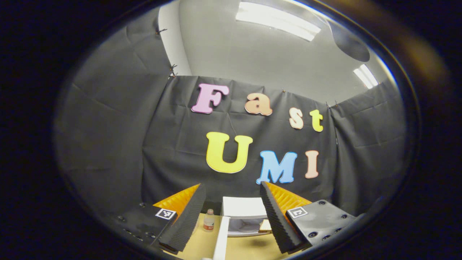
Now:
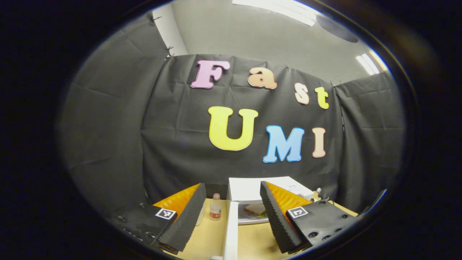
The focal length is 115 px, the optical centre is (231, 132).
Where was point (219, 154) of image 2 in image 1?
[214, 175]
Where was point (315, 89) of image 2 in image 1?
[310, 112]
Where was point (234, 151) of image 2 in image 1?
[229, 173]
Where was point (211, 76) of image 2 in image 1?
[211, 100]
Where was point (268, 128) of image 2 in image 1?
[262, 153]
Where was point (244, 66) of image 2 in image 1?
[242, 91]
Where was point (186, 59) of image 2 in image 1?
[188, 80]
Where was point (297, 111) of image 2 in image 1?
[291, 136]
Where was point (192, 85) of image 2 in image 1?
[192, 109]
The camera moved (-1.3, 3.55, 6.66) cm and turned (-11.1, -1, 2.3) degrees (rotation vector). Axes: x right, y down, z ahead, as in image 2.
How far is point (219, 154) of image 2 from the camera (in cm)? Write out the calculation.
Match in image 1: (214, 175)
Lens distortion: too large to triangulate
Depth by eye ≈ 76.0 cm
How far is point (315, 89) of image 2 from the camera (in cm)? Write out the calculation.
Match in image 1: (310, 112)
Lens distortion: too large to triangulate
Depth by eye ≈ 90.3 cm
